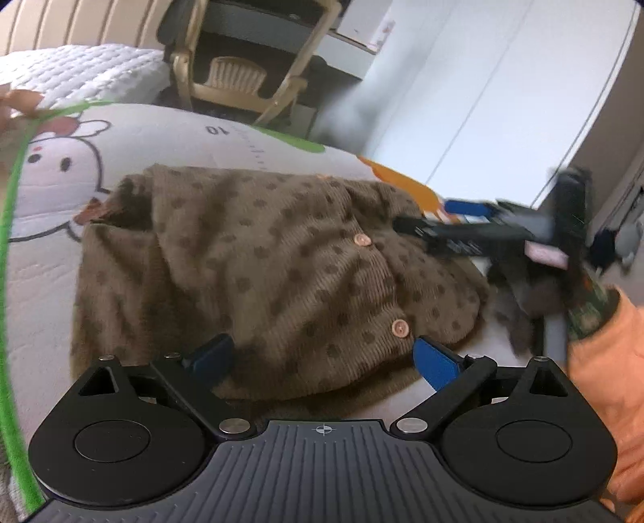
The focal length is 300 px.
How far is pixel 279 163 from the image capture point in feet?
1.17

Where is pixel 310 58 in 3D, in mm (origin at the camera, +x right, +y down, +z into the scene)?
(-50, -753, 872)

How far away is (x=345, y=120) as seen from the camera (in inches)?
58.88

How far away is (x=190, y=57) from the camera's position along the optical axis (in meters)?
0.76

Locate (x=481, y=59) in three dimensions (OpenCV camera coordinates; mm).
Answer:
(549, -741, 756)

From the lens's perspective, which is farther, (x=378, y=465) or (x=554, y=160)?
(x=554, y=160)

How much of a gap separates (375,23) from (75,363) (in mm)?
1723

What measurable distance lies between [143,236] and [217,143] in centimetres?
20.1

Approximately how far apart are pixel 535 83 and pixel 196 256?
38.88 inches

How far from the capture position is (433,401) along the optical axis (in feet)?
0.23

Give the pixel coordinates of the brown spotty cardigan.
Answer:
(257, 265)

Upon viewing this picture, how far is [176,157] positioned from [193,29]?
0.83 meters

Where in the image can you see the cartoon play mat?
[52, 188]

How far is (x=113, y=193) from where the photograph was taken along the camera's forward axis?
18.4 cm

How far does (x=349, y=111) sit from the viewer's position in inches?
57.33

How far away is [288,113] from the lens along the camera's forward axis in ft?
3.42

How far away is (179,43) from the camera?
0.71 metres

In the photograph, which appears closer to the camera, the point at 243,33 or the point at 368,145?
the point at 243,33

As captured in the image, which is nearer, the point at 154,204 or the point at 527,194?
the point at 154,204
